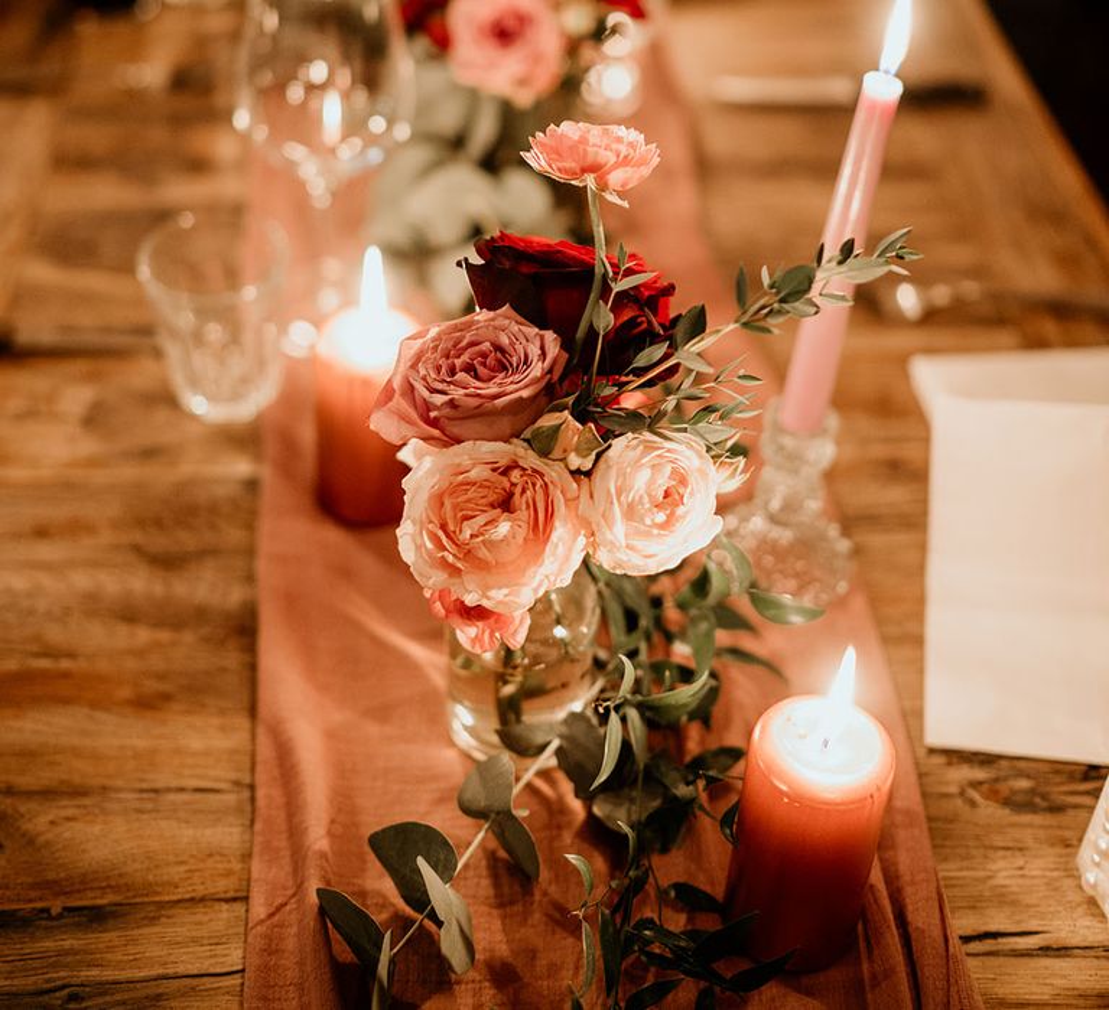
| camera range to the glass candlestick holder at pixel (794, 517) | 87.4cm |
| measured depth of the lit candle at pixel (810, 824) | 66.8cm |
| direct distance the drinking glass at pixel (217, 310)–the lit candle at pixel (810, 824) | 41.7cm |
